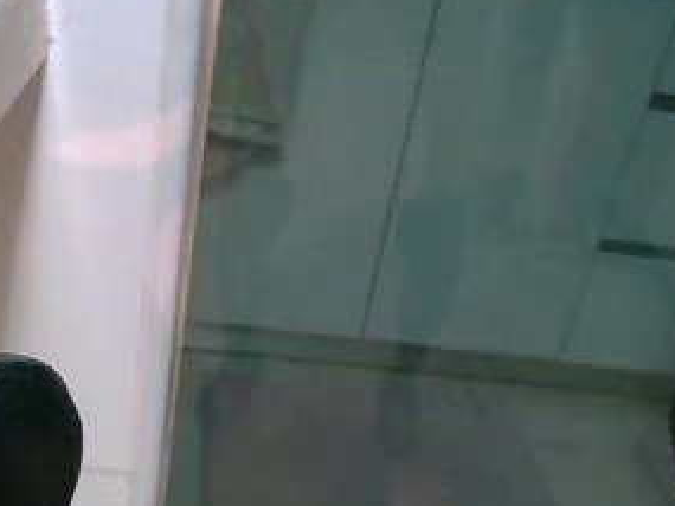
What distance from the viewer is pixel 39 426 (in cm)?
8.7

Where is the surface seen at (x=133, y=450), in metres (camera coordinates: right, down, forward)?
(-0.085, 0.083, 0.393)

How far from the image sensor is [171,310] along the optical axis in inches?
14.14

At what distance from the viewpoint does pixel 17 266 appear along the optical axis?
0.35 meters

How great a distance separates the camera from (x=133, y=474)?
40.1 centimetres

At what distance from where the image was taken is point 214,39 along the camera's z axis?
0.32 meters

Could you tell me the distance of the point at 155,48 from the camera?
0.31 m

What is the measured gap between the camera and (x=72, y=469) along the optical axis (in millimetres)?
97

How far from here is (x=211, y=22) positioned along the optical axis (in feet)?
1.02

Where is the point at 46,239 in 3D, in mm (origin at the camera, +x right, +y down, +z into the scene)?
(-105, -4, 341)

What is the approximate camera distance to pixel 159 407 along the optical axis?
0.39m

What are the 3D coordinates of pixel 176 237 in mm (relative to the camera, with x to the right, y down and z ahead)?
(-58, -5, 343)
